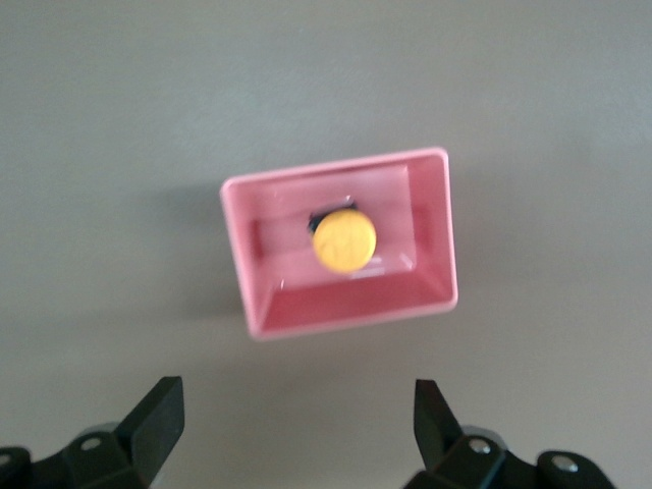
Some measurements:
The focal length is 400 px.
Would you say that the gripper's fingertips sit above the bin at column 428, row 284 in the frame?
No.
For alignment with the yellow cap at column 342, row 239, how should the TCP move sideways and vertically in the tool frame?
Move 2.0 cm to the right and 5.4 cm up to align with the yellow cap at column 342, row 239.
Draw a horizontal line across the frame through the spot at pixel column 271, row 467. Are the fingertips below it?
No.
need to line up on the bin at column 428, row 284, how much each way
Go 9.1 cm to the right and 1.2 cm up.
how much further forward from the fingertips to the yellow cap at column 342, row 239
Approximately 8.4 cm.
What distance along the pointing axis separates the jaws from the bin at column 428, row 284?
About 15.0 cm along the axis.
